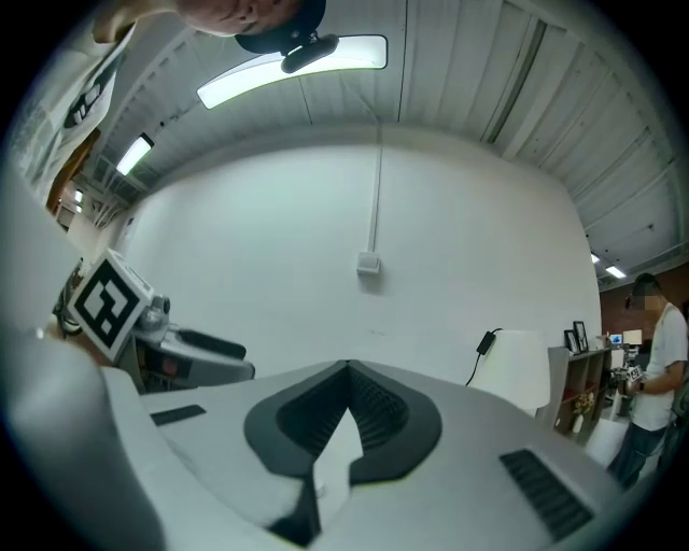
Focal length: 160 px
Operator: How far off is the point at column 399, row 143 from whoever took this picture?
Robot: roughly 884 mm
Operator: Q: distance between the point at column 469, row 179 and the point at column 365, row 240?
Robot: roughly 811 mm
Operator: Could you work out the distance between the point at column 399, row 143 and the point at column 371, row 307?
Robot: roughly 1085 mm
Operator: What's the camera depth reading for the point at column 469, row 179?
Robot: roughly 768 mm
